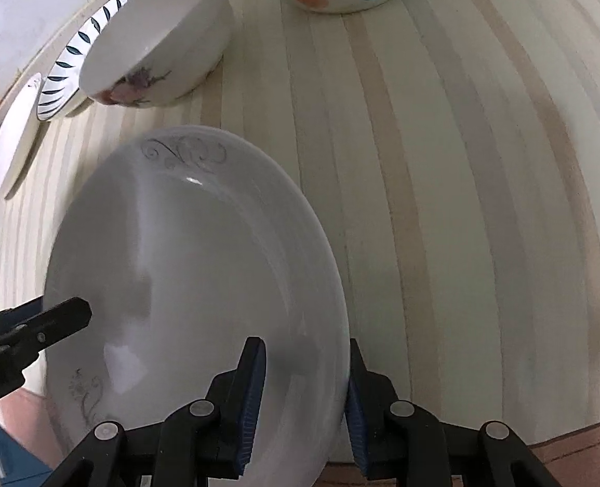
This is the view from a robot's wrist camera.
> Depth ordering question: the spot at pixel (72,264) in front of the spot at pixel (540,147) relative to the camera?
Nope.
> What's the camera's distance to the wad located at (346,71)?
Wad not visible.
> What distance is the spot at pixel (128,234) from the camera at?
6.2in.
> Give a pixel on a striped tablecloth, and its distance along the optical axis in inches.
(509,224), 4.6in
